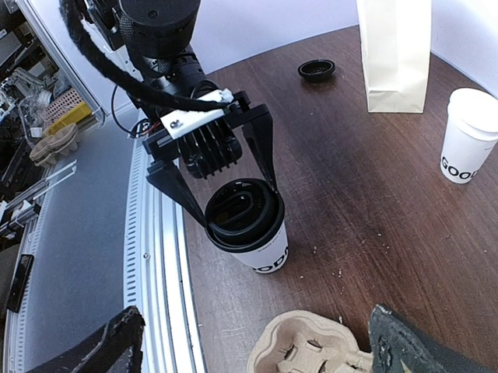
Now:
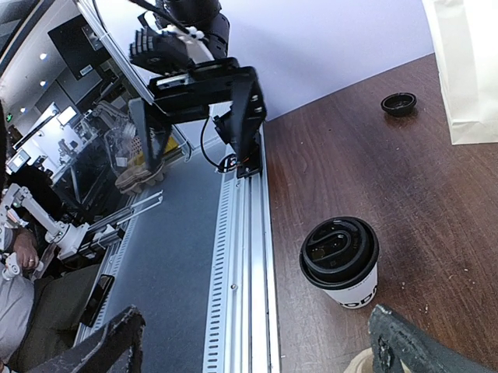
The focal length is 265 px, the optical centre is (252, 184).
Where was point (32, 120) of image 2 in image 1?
out of view
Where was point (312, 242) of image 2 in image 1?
[215, 205]
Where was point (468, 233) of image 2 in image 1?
[381, 198]
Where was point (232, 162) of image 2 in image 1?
[144, 127]
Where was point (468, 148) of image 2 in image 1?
[384, 116]
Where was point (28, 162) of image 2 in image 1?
out of view
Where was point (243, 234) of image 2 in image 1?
[154, 201]
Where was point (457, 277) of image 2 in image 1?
[371, 241]
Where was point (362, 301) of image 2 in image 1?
[275, 265]
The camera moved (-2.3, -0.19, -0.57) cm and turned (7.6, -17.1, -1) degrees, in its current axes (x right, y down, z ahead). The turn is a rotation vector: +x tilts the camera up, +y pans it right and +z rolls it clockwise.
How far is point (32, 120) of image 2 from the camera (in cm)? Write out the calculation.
Same point in image 1: out of view, so can't triangulate
Depth: about 282.1 cm
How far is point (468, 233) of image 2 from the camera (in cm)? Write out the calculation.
Same point in image 1: (381, 198)
Lens distortion: too large to triangulate
Depth: about 28.4 cm
